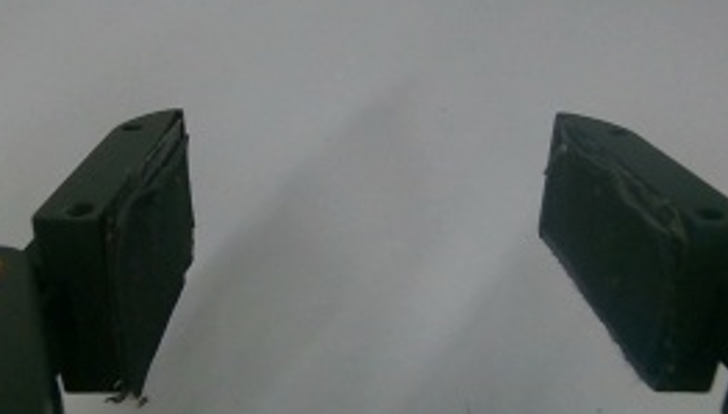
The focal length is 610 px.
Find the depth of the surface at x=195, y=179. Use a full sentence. Looking through the camera, the surface at x=195, y=179 is about 0.14 m away.
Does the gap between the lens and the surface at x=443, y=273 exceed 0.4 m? No.
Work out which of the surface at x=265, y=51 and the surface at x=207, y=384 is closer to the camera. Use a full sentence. In the depth comparison of the surface at x=265, y=51 and the surface at x=207, y=384, the closer one is the surface at x=207, y=384.
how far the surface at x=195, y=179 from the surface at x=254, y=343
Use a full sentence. The distance separating the surface at x=195, y=179 and the surface at x=254, y=343 is roughly 0.04 m.
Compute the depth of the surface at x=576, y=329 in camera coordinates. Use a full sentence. The estimated depth of the surface at x=576, y=329 from the camera is 0.15 m.
